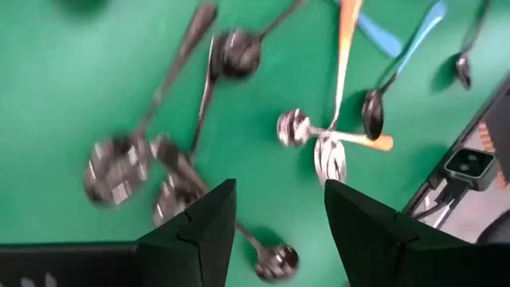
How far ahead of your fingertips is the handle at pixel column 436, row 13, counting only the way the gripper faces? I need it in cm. 24.9 centimetres
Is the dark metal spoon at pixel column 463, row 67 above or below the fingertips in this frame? above
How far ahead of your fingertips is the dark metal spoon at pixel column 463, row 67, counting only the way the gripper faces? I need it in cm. 25.6 centimetres
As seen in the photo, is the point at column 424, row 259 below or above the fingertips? below
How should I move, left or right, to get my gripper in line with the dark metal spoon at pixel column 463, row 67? right
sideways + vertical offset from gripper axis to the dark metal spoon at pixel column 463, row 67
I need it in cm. right 26.0 centimetres; up 3.8 centimetres
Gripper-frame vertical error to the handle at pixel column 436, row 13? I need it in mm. up 101 millimetres
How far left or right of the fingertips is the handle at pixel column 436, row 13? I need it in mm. right 205 millimetres
